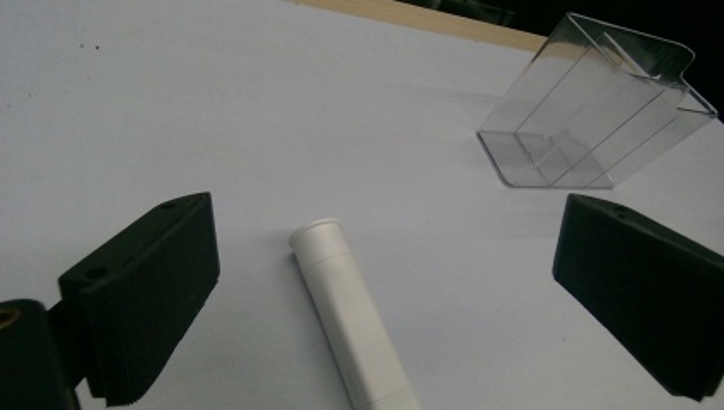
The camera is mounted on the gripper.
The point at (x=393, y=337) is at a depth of 176 millimeters.
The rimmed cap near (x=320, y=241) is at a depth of 167 millimeters.
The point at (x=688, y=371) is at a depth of 66 millimeters.
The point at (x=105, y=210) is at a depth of 163 millimeters.
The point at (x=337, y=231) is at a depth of 173 millimeters.
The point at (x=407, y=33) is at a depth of 361 millimeters.
